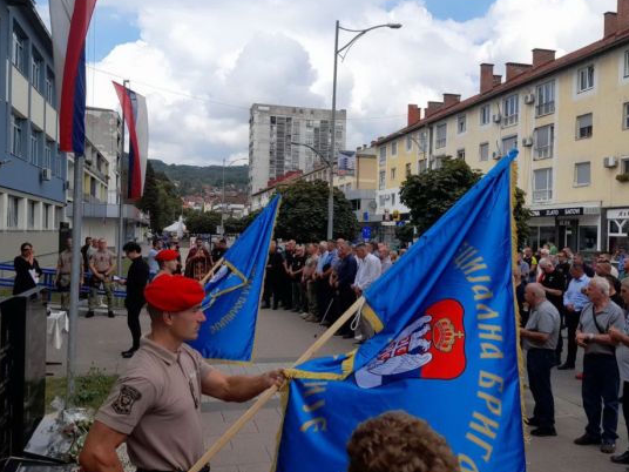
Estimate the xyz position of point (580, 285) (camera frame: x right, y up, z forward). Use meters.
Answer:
(4.59, -0.86, 10.87)

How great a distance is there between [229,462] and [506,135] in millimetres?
38738

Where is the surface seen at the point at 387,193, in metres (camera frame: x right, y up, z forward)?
(6.92, 4.03, 60.25)

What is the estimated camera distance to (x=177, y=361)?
2901 mm

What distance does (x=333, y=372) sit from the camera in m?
3.14

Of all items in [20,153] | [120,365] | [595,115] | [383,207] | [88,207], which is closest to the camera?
[120,365]

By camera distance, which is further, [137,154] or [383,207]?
[383,207]

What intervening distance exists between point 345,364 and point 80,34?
4269 millimetres

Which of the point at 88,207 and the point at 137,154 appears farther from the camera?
the point at 88,207

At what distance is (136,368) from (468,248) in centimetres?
183

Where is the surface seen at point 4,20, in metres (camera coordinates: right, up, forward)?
(-9.30, 6.46, 19.89)

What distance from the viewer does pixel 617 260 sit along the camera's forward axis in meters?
19.2

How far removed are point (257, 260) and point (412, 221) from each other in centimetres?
2053

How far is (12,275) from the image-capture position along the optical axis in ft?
79.0

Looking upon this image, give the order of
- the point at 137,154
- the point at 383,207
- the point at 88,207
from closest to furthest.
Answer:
the point at 137,154, the point at 88,207, the point at 383,207

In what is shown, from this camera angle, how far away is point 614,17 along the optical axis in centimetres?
3449

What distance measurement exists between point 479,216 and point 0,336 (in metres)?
3.03

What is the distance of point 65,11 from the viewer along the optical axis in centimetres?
572

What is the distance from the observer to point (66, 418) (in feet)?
16.3

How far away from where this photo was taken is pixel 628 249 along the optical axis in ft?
98.9

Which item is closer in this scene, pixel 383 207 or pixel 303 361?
pixel 303 361

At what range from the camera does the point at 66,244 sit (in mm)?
16283

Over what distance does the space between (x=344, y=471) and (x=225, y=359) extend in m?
3.83
